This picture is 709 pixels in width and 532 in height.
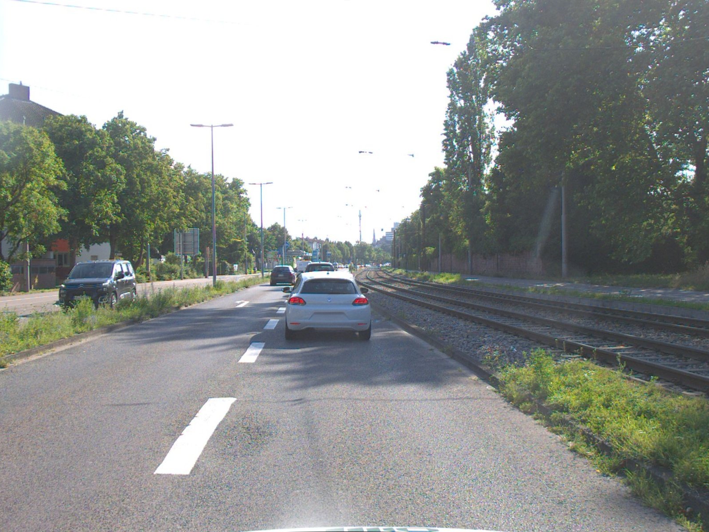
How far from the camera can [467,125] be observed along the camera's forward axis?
71.9 metres

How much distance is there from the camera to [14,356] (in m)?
11.5

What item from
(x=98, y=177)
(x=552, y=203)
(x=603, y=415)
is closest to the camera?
(x=603, y=415)

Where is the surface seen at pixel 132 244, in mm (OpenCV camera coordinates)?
(-21828, -2056, 69949)

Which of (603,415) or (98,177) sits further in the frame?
(98,177)

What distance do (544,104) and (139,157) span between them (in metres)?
38.5

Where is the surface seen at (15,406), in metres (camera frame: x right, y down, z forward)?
(-3.74, 1.48, 7.85)

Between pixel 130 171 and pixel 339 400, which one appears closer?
pixel 339 400

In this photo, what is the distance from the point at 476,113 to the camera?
241ft

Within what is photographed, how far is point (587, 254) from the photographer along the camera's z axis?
4515 centimetres

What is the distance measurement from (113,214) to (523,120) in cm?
3358

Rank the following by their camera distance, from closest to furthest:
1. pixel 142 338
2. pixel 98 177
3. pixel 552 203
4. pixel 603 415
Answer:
1. pixel 603 415
2. pixel 142 338
3. pixel 552 203
4. pixel 98 177

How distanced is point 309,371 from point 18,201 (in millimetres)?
33295

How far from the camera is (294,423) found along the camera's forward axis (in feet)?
23.2

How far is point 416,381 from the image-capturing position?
9690 millimetres

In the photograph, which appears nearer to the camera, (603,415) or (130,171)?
(603,415)

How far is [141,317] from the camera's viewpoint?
19061mm

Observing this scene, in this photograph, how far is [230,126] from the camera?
38.5 metres

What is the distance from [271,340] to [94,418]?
7781 mm

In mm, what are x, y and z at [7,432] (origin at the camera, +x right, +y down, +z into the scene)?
(-3208, 1467, 6585)

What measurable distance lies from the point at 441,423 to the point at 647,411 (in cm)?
190

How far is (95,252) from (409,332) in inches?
2461

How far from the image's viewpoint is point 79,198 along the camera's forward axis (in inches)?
2126
